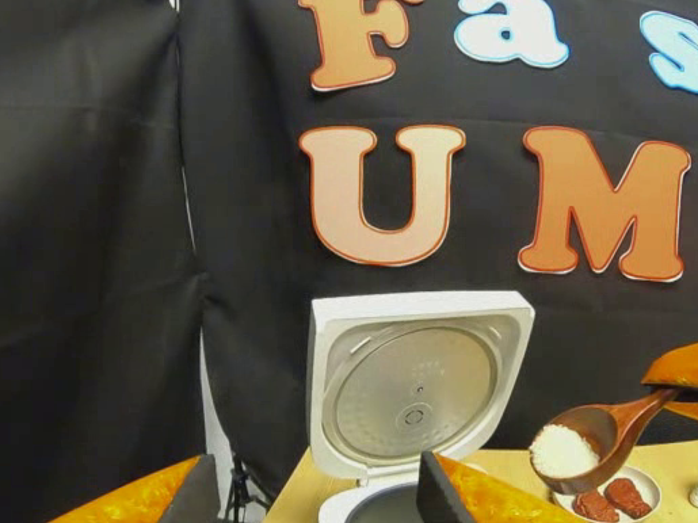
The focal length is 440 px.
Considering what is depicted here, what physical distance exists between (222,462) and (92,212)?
865mm

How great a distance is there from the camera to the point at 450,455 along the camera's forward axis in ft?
1.545

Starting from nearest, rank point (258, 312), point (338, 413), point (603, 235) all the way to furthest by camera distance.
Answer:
point (338, 413)
point (603, 235)
point (258, 312)

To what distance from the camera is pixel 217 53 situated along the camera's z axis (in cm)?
88.3

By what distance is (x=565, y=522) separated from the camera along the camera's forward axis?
8.6cm

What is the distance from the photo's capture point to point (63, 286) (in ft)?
1.916

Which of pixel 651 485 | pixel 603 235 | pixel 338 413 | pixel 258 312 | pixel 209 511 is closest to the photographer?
pixel 209 511

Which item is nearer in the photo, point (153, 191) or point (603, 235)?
point (603, 235)

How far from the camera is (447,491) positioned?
0.372 ft

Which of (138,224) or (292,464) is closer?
(138,224)

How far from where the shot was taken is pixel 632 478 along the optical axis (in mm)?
565

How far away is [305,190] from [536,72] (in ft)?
1.858

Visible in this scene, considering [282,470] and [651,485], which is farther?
[282,470]

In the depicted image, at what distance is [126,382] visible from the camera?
2.322 feet

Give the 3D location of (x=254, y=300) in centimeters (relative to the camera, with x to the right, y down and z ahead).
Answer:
(-21.5, 9.9, 96.1)

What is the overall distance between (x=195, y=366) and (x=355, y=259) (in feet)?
1.533

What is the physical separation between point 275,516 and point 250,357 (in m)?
0.483

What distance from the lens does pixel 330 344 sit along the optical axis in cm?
36.5

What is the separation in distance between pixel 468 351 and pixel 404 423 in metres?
0.115

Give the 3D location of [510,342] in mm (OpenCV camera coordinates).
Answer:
(171, 94, 425)

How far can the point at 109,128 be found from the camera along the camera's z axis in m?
0.685

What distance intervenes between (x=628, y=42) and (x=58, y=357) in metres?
1.286

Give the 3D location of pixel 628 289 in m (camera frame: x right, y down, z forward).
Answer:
(0.566, 0.055, 0.739)
